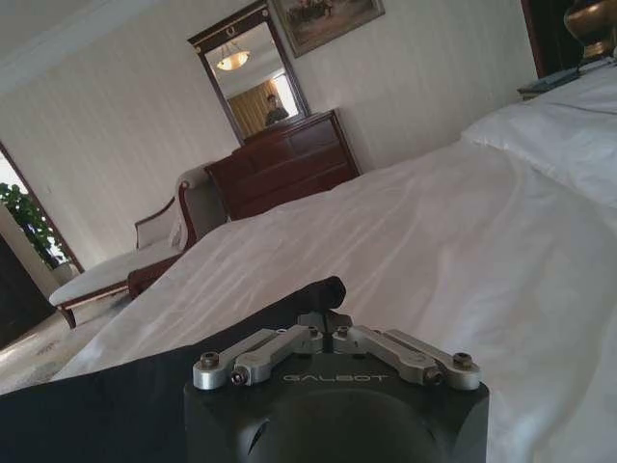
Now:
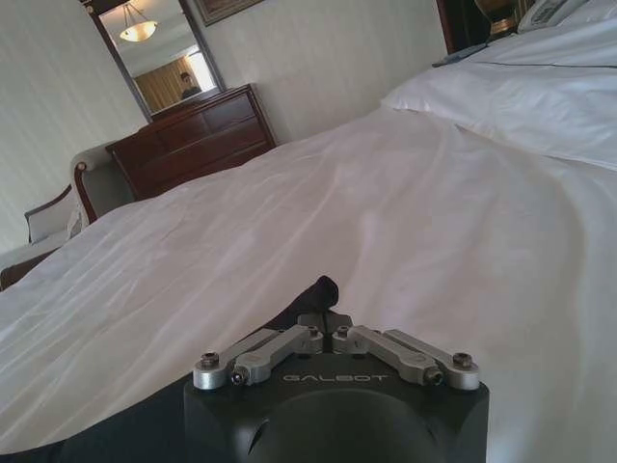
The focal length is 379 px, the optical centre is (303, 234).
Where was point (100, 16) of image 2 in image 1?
[205, 54]
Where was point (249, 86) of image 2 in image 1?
[332, 112]
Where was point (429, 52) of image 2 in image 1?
[515, 76]
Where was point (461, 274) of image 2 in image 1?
[519, 304]
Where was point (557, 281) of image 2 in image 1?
[593, 314]
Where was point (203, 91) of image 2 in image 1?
[290, 116]
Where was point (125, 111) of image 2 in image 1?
[220, 134]
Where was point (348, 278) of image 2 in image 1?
[429, 300]
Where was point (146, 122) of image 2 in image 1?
[238, 145]
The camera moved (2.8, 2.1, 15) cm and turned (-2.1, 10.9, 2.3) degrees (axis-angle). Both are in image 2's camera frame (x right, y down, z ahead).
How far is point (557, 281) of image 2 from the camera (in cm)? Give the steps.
In image 1: (593, 314)
Lens distortion: small
With the camera's turn undone = (593, 314) rotated by (2.1, -10.9, -2.3) degrees = (493, 282)
Parallax in x = 493 - 557 = -64 px
Pixels from centre = 493 - 303 = 190 px
Depth = (focal length × move right - pixels from centre × move ahead) / parallax = (379 × 2.8 - 190 × 15) / (-64) = (1061.2 - 2850) / (-64) = -1788.8 / (-64) = 27.9 cm
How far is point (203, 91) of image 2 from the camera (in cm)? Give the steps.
In image 1: (290, 116)
Lens distortion: small
With the camera's turn undone = (290, 116) rotated by (2.1, -10.9, -2.3) degrees = (211, 99)
Parallax in x = 211 - 203 = 8 px, too small to triangulate
Depth ≈ 308.1 cm
